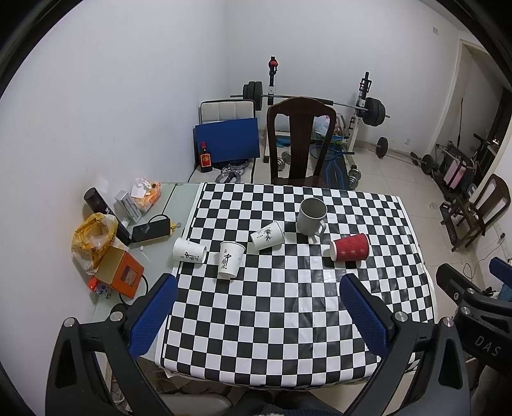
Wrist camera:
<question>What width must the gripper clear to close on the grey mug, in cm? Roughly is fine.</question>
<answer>8cm</answer>
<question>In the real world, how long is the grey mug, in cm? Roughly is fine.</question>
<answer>12cm</answer>
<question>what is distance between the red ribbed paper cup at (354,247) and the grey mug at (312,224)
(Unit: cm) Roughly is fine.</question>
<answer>15cm</answer>
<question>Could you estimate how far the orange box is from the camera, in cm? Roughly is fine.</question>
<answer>43cm</answer>
